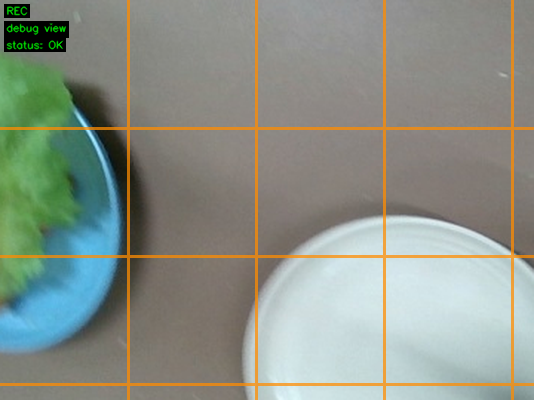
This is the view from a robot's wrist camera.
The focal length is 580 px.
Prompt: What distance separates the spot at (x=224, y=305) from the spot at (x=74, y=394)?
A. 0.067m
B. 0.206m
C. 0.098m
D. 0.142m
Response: D

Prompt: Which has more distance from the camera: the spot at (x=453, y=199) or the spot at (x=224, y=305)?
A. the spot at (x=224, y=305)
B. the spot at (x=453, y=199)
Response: A

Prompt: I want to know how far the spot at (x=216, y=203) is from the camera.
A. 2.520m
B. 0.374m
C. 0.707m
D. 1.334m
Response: B

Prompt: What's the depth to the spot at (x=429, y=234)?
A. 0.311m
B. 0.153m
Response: A

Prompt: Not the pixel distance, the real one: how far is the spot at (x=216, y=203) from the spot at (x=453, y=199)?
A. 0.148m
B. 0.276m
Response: A

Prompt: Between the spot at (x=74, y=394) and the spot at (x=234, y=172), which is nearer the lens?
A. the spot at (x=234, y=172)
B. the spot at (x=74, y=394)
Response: A

